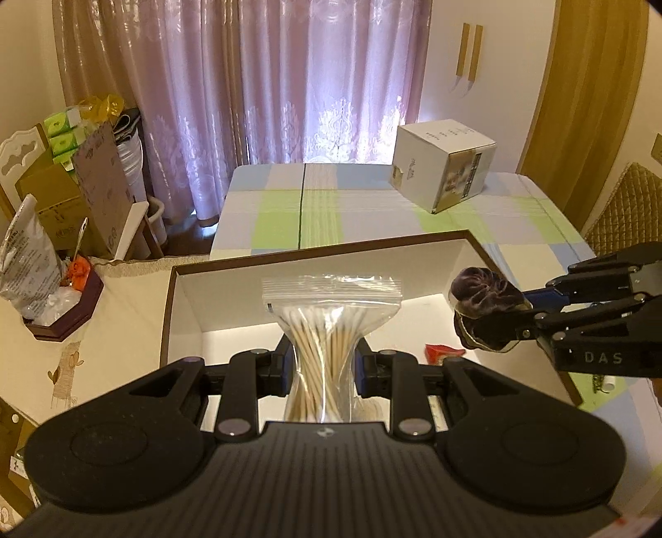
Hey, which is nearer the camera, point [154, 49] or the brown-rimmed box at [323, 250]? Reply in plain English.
Between point [154, 49] and the brown-rimmed box at [323, 250], the lens is nearest to the brown-rimmed box at [323, 250].

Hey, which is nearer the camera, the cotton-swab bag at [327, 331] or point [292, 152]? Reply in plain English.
Between the cotton-swab bag at [327, 331] and point [292, 152], the lens is nearest to the cotton-swab bag at [327, 331].

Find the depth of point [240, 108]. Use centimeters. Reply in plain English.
The estimated depth of point [240, 108] from the camera is 128.1 centimeters.

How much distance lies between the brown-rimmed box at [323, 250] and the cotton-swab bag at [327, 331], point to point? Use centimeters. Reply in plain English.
The Euclidean distance from the brown-rimmed box at [323, 250] to the cotton-swab bag at [327, 331] measures 18.8 centimeters.

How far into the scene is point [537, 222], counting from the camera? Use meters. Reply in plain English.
The camera sees point [537, 222] at a depth of 0.580 meters.

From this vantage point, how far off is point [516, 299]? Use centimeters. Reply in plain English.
The distance from the camera to point [516, 299] is 17.3 centimeters.

